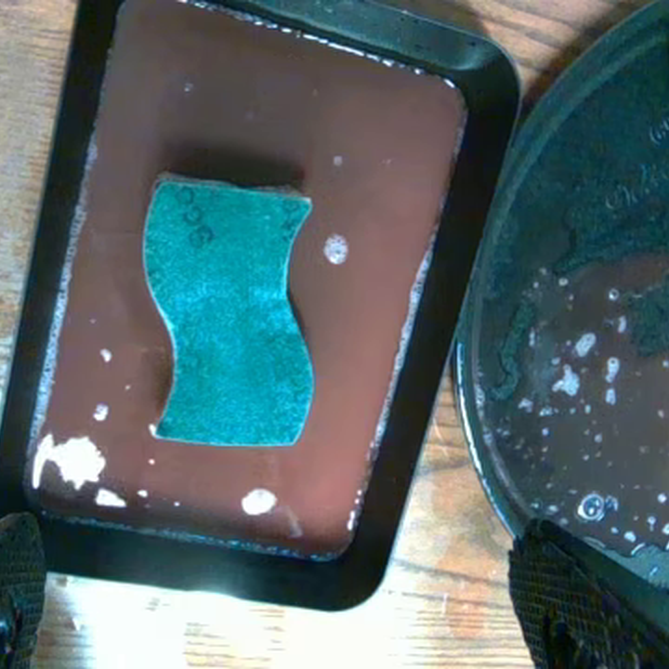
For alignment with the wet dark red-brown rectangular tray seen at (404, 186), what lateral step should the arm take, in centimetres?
6.2 centimetres right.
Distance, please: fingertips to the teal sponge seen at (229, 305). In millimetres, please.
181 millimetres.
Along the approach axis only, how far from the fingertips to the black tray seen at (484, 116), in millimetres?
237 millimetres.
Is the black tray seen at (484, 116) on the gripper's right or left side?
Right.
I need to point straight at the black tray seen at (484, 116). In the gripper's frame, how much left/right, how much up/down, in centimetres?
9.9 centimetres right, then 4.0 centimetres up.
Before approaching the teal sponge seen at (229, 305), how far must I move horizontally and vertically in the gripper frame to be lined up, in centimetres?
2.2 centimetres left, then 3.4 centimetres down.
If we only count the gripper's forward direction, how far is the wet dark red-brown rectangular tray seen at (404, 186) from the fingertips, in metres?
0.230 metres.
